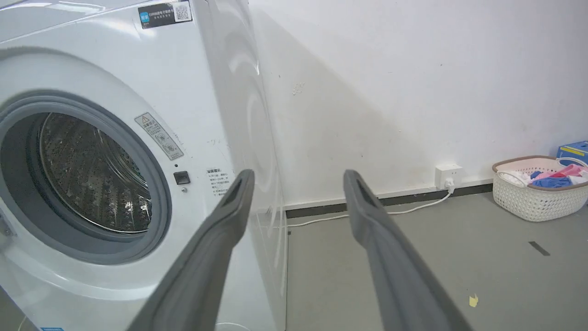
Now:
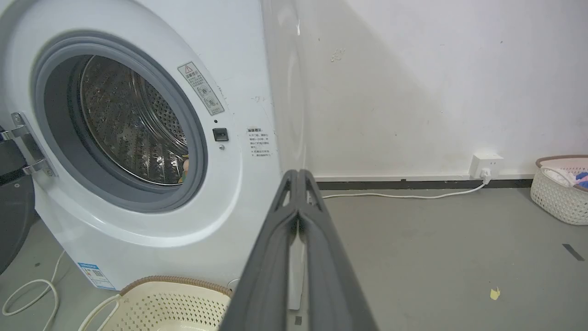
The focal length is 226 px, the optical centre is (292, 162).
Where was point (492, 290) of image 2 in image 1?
[470, 298]
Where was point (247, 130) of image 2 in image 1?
[206, 172]
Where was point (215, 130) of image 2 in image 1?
[176, 174]
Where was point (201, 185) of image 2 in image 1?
[167, 229]
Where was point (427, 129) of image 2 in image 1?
[389, 148]
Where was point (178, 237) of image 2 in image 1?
[147, 287]
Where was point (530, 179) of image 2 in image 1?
[490, 184]
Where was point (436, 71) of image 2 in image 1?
[388, 95]
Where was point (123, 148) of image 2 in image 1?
[88, 197]
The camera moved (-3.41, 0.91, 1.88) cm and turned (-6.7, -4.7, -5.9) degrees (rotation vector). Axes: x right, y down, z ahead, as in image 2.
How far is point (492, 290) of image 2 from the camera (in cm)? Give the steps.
Same point in image 1: (470, 298)
Lens distortion: too large to triangulate
Depth: about 55.9 cm
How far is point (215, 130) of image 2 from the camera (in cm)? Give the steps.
Same point in image 1: (176, 174)
Lens distortion: small
Corrected for the turn = (176, 174) rotated by (6.7, 4.7, 5.9) degrees = (199, 137)
Disparity in x = 199 - 215 = -16 px
Pixels from centre = 199 - 292 = -93 px
Depth = (focal length * move right - pixels from centre * move ahead) / disparity = (226 * (-3.41) - (-93) * 1.88) / (-16) = (-770.66 - (-174.84)) / (-16) = -595.82 / (-16) = 37.2 cm
